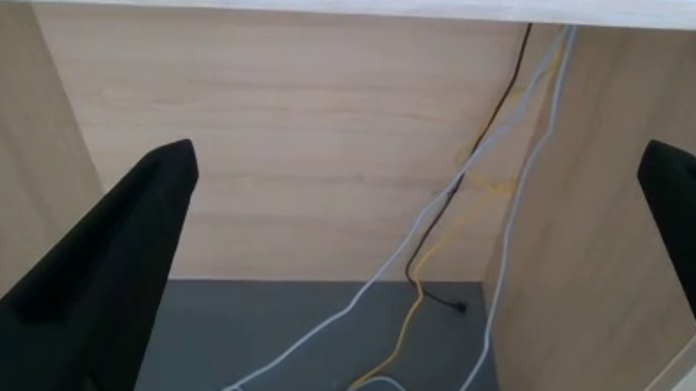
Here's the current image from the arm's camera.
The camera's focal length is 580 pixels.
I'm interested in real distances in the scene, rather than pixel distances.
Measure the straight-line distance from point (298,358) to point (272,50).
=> 59.8 cm
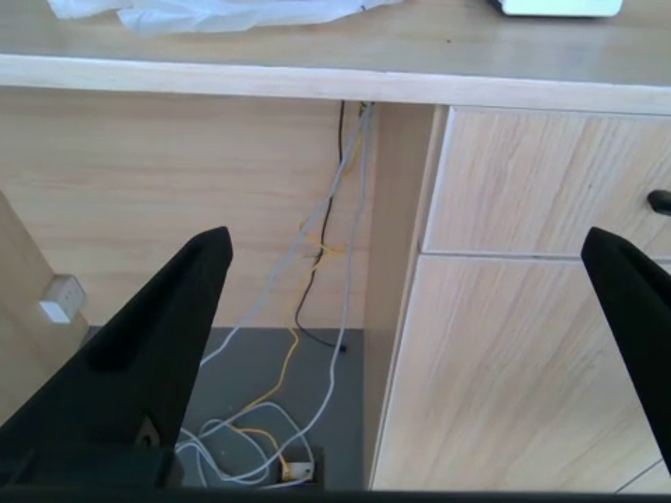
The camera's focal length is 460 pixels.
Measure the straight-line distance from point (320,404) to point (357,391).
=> 9.5 cm
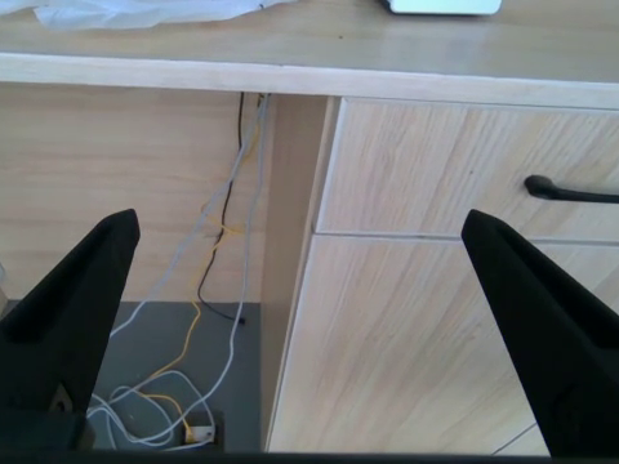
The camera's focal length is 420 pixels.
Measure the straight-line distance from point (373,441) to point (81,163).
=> 80.2 cm
